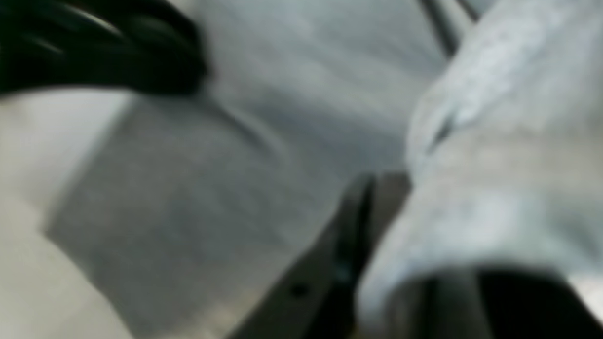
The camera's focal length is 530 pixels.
<question>Say the depth of the point at (x=207, y=145). Tell me briefly.</question>
<answer>Somewhere near 27.4 cm.</answer>
<question>What's the 3D distance the point at (x=267, y=0) to the point at (x=368, y=49)? Tell me briefly.</question>
<answer>Looks like 6.9 cm.</answer>
<question>Guess how far the point at (x=319, y=93) is from the lens. Answer in a sentence.</question>
<answer>The camera is 25.4 cm from the point at (x=319, y=93).</answer>
